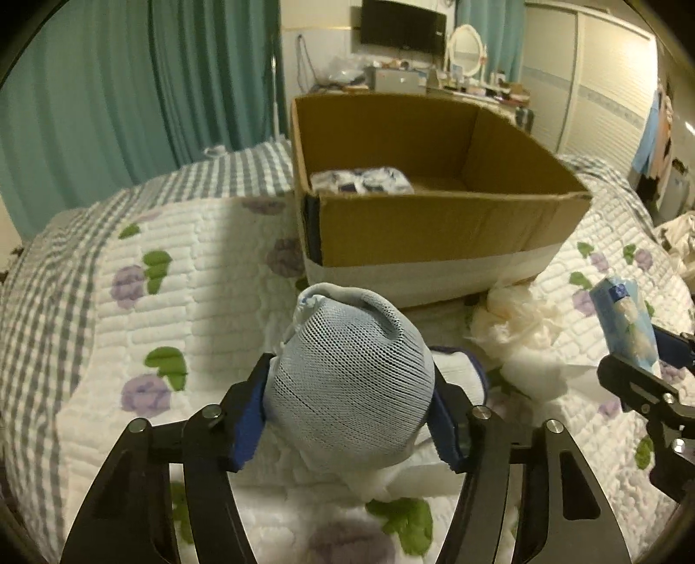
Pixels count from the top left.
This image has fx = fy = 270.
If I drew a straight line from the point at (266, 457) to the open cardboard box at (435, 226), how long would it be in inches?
6.1 in.
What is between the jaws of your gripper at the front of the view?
A grey knitted fabric bundle
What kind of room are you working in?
A bedroom
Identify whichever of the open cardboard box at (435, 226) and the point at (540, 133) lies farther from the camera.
The point at (540, 133).
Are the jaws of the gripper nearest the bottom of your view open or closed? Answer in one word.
Open
